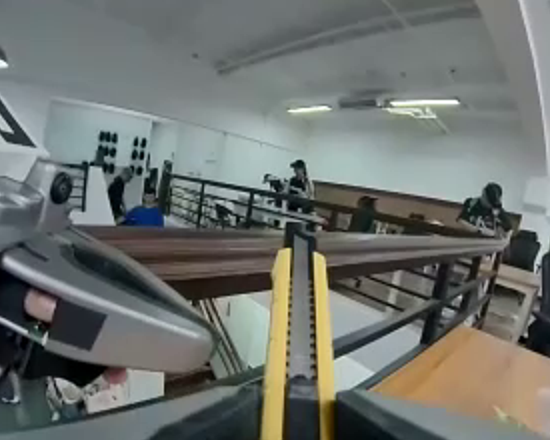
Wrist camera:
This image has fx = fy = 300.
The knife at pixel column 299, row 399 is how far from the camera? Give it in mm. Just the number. 105
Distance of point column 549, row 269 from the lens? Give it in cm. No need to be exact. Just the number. 158
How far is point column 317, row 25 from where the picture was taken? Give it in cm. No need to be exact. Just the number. 384
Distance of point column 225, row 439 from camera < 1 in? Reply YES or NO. NO.
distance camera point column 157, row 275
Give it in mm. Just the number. 290
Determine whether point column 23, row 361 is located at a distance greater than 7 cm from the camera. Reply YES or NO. YES.
